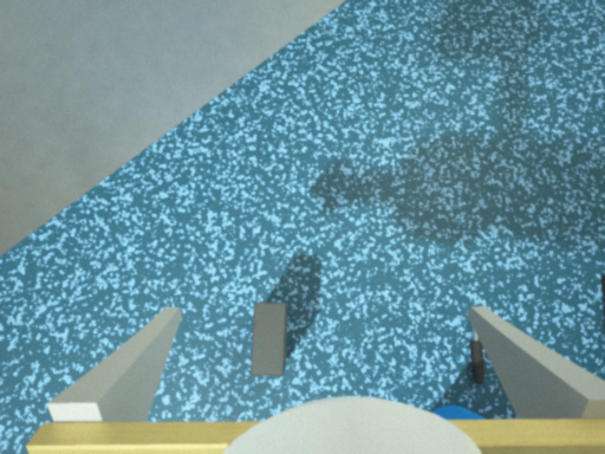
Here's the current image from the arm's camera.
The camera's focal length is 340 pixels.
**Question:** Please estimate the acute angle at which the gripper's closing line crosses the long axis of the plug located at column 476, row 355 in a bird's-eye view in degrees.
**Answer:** 86

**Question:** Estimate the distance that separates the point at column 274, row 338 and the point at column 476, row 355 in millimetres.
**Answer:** 151

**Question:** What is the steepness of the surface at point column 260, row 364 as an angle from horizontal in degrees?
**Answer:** 0

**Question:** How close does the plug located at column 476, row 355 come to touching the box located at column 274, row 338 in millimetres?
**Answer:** 133

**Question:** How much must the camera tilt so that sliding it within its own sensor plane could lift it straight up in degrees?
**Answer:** 75

